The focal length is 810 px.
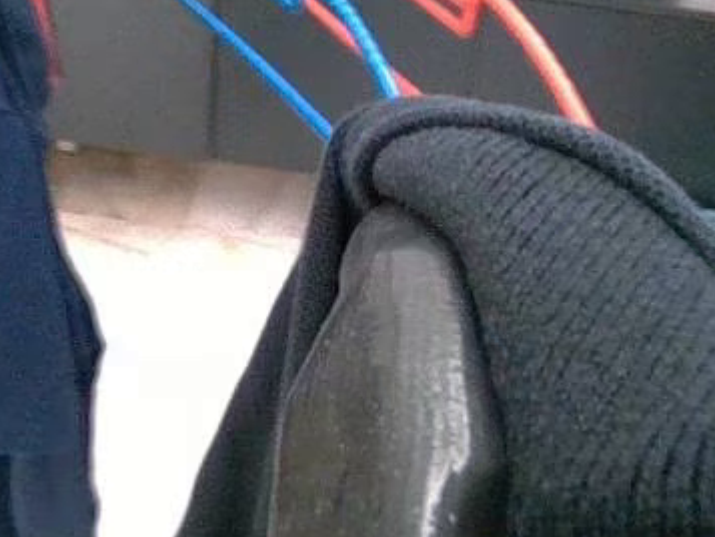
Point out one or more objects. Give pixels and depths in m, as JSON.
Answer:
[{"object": "dark knitted garment", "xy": [601, 339], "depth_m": 0.059}]

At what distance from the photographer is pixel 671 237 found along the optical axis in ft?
0.211

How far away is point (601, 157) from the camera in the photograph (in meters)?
0.069

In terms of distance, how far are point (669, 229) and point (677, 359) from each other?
12mm

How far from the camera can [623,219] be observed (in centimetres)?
6.4

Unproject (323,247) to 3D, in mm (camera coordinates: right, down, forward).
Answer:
(-4, -3, 94)

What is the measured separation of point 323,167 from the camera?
97 mm

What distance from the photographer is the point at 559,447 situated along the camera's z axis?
6.0 cm

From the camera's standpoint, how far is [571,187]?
0.220 ft

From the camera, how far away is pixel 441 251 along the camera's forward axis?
7.1cm

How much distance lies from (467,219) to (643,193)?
0.047 ft

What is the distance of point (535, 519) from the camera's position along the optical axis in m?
0.062

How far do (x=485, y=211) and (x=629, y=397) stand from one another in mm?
19

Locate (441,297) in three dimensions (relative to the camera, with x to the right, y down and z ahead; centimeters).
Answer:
(0.7, 0.2, 6.6)
